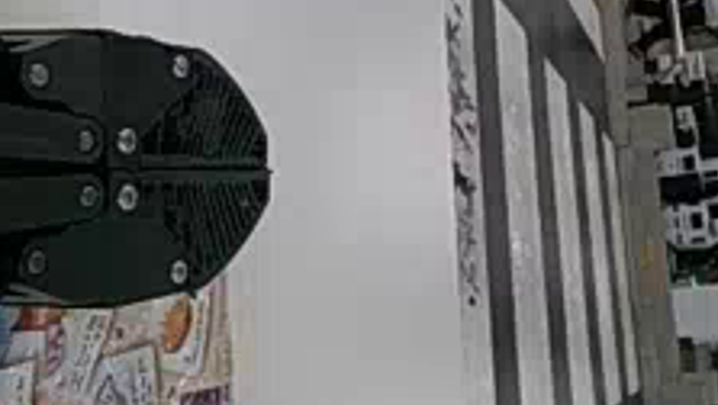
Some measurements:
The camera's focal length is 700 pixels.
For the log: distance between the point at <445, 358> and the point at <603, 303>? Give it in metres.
It comes to 4.7 metres.

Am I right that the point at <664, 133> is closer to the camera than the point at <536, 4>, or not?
No.

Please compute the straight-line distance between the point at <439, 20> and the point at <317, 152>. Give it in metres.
Around 0.3 metres, point to point.

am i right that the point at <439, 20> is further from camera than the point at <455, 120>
No.

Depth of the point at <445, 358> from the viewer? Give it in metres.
The depth is 0.6 metres.

